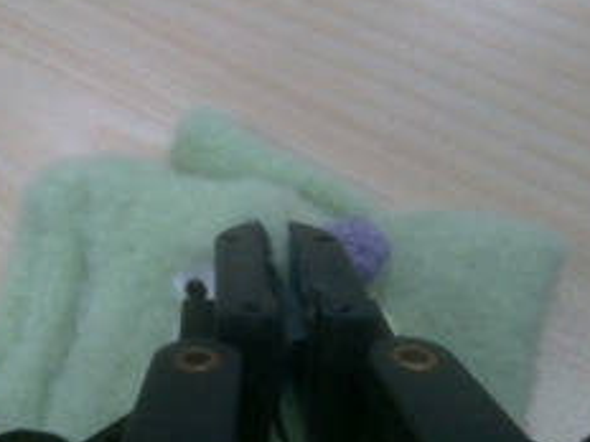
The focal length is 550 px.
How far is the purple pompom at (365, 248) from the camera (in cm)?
11.4
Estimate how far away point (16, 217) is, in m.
0.149
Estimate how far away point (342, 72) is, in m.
0.152
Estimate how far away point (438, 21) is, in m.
0.155
